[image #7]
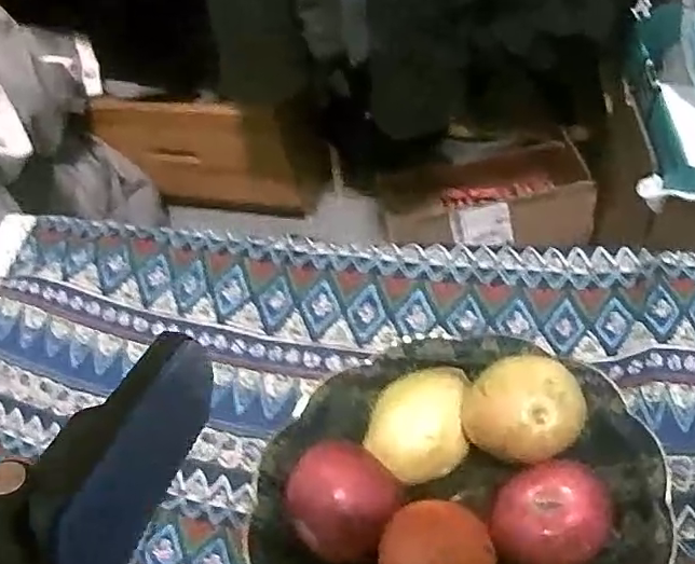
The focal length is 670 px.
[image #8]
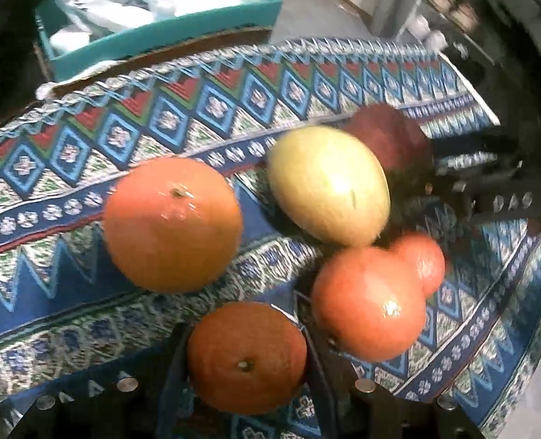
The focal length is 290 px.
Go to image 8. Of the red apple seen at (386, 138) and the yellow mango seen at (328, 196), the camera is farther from the red apple.
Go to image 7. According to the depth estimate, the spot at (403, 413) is 0.392 m from the camera.
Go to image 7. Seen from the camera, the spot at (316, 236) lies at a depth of 1.030 m.
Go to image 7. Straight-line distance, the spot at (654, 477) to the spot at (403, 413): 0.150 m.
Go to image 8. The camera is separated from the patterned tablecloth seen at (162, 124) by 0.184 m.
